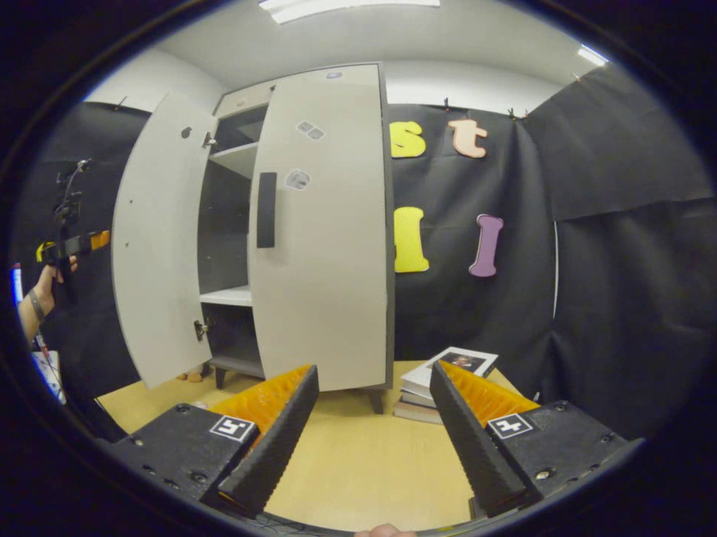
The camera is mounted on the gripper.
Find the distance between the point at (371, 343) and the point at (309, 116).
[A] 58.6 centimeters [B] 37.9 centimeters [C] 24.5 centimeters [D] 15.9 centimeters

[A]

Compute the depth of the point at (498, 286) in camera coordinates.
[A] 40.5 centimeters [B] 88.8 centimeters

[B]

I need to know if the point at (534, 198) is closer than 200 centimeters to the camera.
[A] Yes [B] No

[A]

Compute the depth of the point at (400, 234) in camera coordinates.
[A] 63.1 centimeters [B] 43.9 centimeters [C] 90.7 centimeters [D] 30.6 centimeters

[C]

